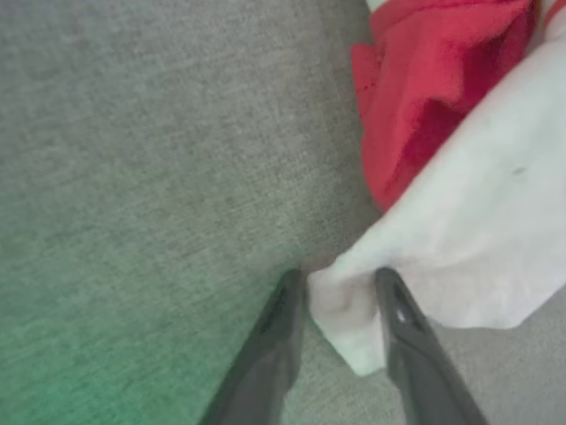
### Which sits in front relative to the camera, pixel 189,4 or pixel 308,402?
Should be pixel 189,4.

### Need depth of pixel 126,44 from the camera. I need it in centimetres.
8.5 cm.

### Estimate the camera's range to pixel 309,103. I need it in centimetres.
About 9.7 cm.

